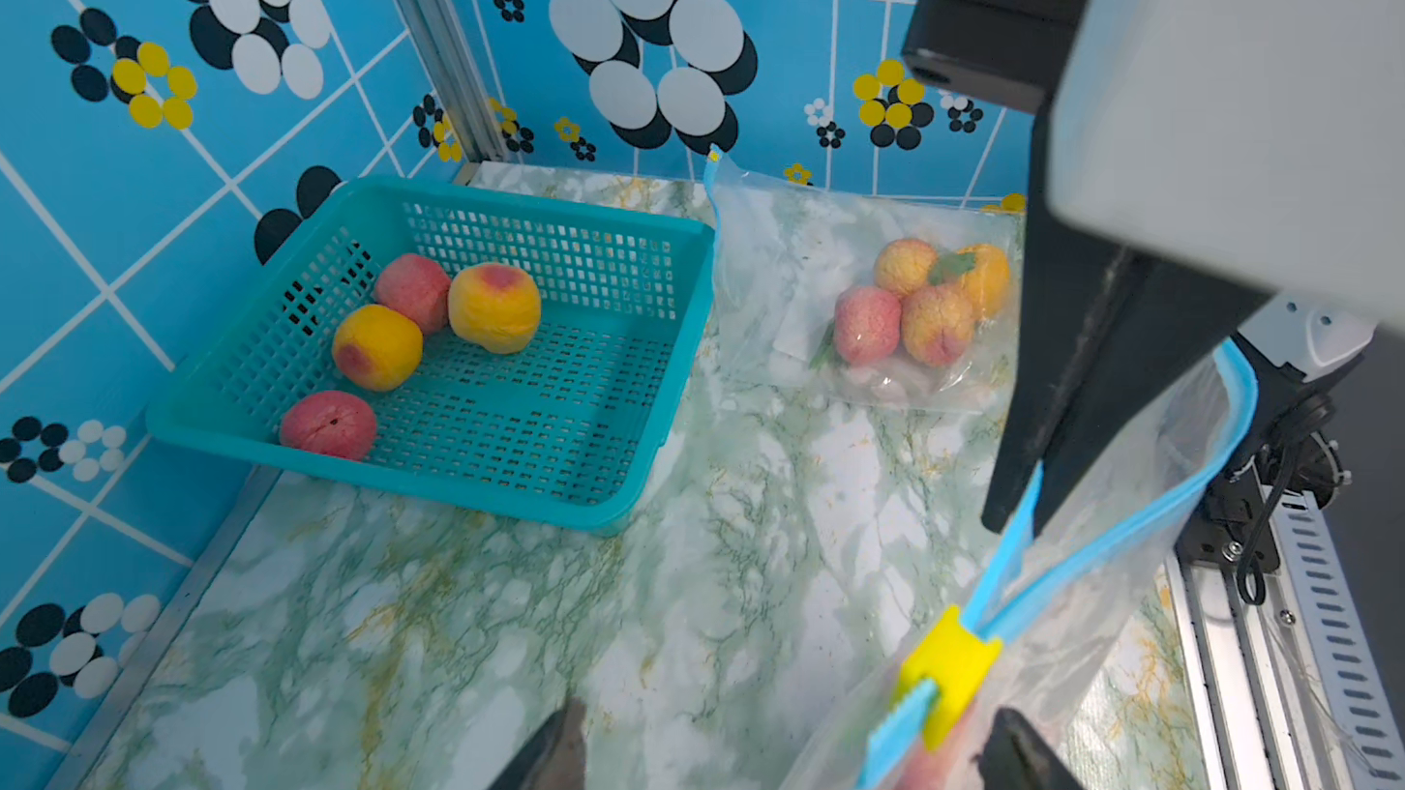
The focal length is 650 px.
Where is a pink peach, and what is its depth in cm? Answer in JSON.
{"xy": [332, 424], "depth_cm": 50.1}
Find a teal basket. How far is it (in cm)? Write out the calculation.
Location: (525, 436)
Edges: (246, 297), (684, 385)
Size in pixels = √((684 - 246)² + (385 - 297)²) = 447 px
Real size ≈ 35.2 cm
Distance = focal length · real size / size in pixels = 650 · 35.2 / 447 = 51.2 cm
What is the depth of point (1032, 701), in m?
0.138
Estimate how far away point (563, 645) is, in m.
0.458
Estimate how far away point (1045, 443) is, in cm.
12.7
